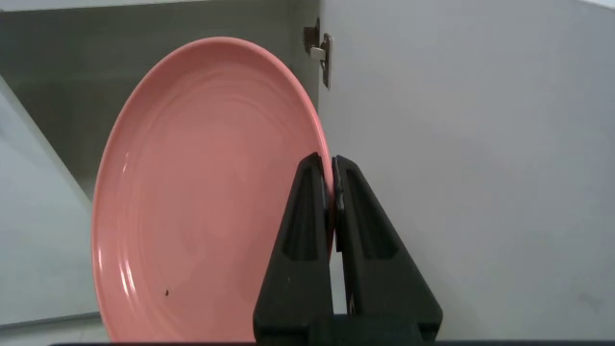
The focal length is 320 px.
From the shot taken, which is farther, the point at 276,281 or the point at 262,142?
the point at 262,142

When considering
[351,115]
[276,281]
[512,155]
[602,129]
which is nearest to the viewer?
[276,281]

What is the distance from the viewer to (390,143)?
260 millimetres

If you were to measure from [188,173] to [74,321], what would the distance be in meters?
0.86

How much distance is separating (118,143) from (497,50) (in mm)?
205

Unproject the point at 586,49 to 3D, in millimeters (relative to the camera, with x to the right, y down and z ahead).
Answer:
(103, -46, 114)

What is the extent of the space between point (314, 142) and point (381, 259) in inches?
2.44

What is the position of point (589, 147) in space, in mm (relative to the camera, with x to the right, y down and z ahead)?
(108, -11, 118)

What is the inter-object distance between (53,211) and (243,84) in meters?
0.50

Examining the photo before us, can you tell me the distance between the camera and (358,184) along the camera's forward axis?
10.6cm

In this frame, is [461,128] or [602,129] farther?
[461,128]

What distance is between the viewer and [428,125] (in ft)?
0.68

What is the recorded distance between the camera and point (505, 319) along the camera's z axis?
0.17 meters

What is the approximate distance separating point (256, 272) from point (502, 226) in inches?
5.13

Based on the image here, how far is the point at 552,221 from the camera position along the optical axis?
0.14 m

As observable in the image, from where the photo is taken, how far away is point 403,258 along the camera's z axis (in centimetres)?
8.0

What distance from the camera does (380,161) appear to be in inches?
11.20

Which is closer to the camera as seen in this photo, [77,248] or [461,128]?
[461,128]

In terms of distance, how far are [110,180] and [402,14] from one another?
21.4cm

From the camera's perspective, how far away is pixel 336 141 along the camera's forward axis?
0.39 metres

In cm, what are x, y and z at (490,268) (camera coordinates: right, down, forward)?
(10.5, 5.3, 17.7)

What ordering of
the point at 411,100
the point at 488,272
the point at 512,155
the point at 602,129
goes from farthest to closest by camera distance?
the point at 411,100, the point at 488,272, the point at 512,155, the point at 602,129

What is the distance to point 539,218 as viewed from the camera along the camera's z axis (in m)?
0.14
